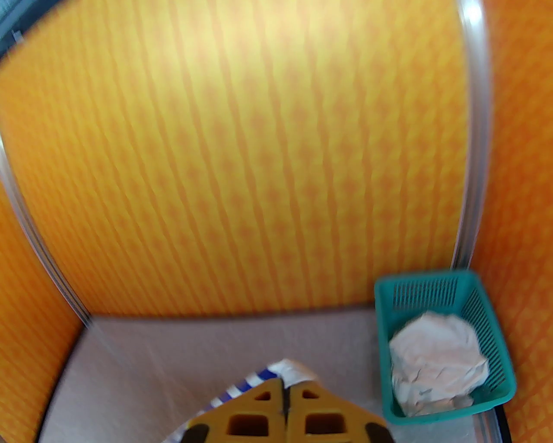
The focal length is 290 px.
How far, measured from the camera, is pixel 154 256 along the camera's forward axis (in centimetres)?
64.9

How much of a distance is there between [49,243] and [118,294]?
272mm

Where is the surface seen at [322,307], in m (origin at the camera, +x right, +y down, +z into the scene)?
(0.113, 0.183, 0.721)

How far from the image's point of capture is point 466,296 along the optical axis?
577mm

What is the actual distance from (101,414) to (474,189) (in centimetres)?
101.6

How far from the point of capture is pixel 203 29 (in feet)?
1.230

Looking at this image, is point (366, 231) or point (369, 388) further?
point (366, 231)

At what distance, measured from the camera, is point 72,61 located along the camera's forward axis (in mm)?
381

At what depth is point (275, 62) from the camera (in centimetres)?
41.7

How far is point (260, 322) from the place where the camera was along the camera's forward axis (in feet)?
2.323

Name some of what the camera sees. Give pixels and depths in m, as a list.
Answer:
- teal basket (497, 333): 0.417 m
- white wrinkled cloth (436, 363): 0.467 m

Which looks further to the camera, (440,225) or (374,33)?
(440,225)

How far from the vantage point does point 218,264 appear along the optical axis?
2.161 ft

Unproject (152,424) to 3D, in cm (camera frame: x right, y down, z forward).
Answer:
(-27.9, 41.8, 49.0)

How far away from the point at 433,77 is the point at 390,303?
1.651 feet

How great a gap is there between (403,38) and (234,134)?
0.352 m

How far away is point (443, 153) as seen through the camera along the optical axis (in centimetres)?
48.1

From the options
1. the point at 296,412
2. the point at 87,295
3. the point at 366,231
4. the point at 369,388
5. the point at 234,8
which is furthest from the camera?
the point at 87,295
